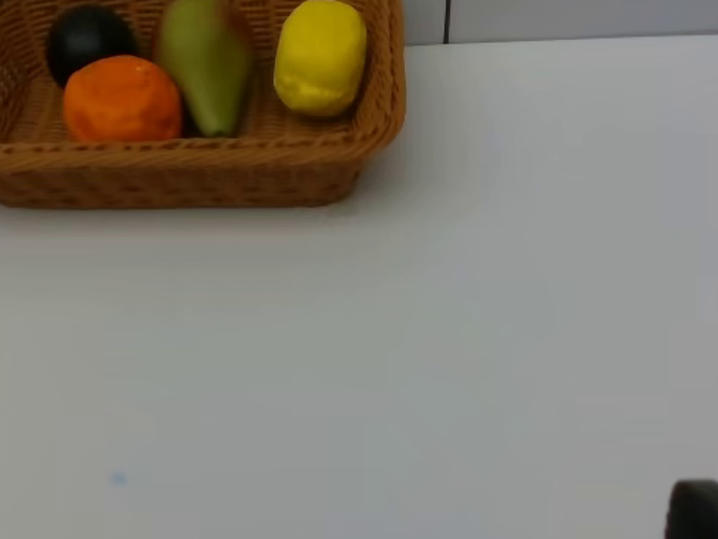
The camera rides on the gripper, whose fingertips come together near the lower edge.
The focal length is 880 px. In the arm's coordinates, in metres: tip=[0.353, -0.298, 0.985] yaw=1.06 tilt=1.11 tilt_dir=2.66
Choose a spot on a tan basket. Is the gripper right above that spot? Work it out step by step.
Tan basket: pixel (144, 175)
Going straight down, the gripper lands: below the image
Offset right in the image ≈ -0.099 m
Offset up in the image ≈ 0.342 m
Image right, in the arm's axes = (cos(yaw), sin(yaw)) = (cos(1.06), sin(1.06)) = (0.489, 0.872)
Image up, in the arm's axes = (-sin(yaw), cos(yaw)) = (-0.872, 0.489)
Move = offset right × image right + offset up × image up = -0.099 × (0.489, 0.872) + 0.342 × (-0.872, 0.489) = (-0.347, 0.081) m
Target = tip + move = (0.353, -0.298) + (-0.347, 0.081) = (0.006, -0.217) m
Length of the move = √((-0.347)² + 0.081²) = 0.356 m
Lined up (within 0.02 m)? 0.356 ≥ 0.02, so no
